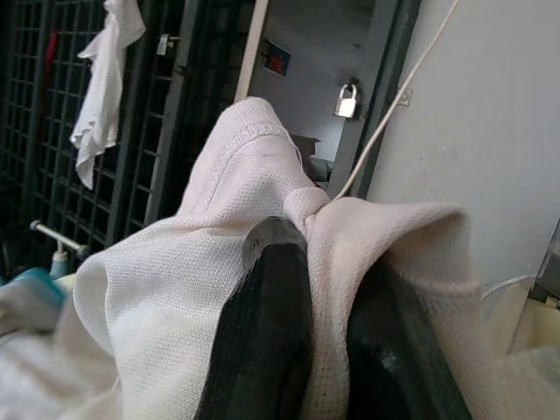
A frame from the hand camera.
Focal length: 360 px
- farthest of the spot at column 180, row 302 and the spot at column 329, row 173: The spot at column 329, row 173
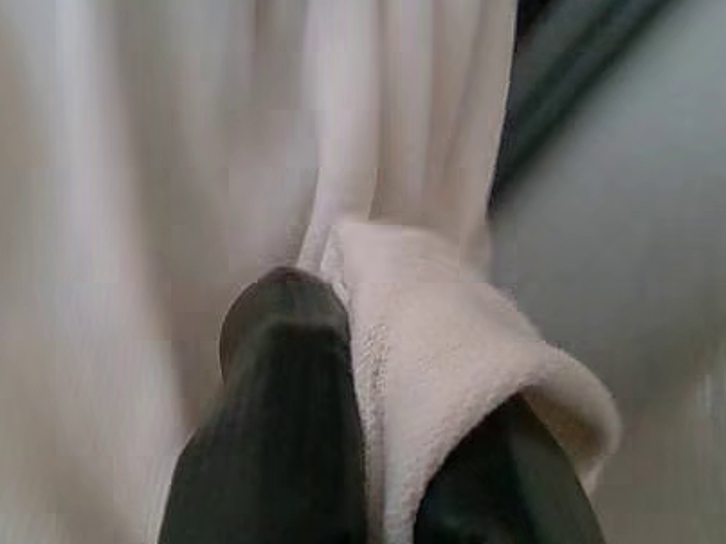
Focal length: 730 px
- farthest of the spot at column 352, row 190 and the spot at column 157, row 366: The spot at column 352, row 190
